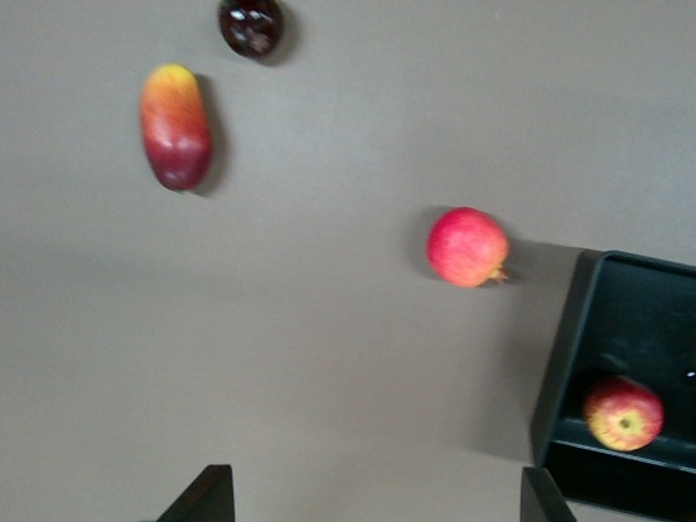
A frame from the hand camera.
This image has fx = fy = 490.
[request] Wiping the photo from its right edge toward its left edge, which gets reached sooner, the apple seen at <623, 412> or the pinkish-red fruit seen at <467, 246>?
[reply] The apple
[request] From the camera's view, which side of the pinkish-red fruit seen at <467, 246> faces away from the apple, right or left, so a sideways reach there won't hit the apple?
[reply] Left
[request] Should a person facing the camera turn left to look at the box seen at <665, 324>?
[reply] Yes
